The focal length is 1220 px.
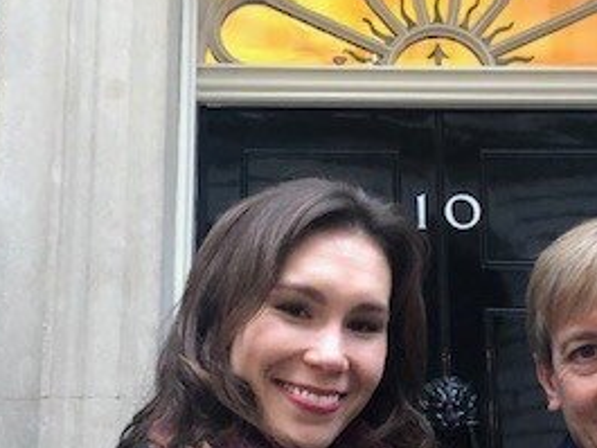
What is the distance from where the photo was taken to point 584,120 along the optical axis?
4.48m

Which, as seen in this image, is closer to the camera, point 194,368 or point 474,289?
point 194,368

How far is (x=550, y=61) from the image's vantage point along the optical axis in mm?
4546

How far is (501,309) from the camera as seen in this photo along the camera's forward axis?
4.22 meters

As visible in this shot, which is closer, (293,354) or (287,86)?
(293,354)

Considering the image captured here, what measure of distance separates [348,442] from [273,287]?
313 mm

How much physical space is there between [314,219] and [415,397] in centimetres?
43

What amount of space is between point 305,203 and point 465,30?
290 centimetres

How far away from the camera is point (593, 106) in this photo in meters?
4.49

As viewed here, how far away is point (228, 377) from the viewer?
175cm

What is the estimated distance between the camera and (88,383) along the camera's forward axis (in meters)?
3.55

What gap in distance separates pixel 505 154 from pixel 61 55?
1593 millimetres

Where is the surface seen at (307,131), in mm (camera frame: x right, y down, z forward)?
(35, -334, 4463)

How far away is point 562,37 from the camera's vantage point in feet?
15.0

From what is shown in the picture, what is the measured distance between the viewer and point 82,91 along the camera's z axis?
3.79 m

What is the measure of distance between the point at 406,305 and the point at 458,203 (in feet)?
7.74

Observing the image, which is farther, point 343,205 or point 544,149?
point 544,149

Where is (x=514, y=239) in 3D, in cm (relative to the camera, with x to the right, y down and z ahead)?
(77, 6, 431)

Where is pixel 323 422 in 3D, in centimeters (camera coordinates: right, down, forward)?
(4, 29, 175)

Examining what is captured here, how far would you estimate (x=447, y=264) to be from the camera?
14.0ft

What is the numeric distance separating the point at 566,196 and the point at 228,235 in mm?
2757
